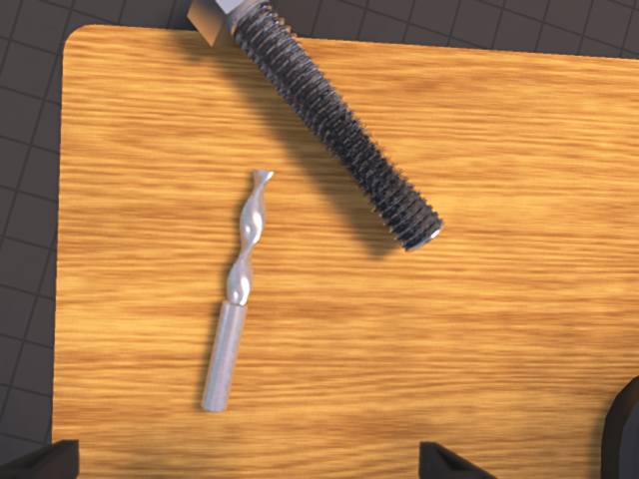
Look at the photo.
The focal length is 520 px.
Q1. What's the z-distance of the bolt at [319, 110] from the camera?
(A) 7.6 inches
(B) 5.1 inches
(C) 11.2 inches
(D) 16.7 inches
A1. A

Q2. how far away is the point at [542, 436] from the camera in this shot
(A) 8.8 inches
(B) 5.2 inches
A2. A

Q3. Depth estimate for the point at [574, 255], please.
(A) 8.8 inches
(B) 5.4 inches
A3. A

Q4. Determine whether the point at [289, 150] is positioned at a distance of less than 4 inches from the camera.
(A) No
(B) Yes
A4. A

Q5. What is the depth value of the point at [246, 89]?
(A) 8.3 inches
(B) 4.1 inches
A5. A

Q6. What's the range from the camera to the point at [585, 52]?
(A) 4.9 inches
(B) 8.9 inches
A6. B

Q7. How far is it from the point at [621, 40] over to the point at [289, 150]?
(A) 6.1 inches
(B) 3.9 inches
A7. A

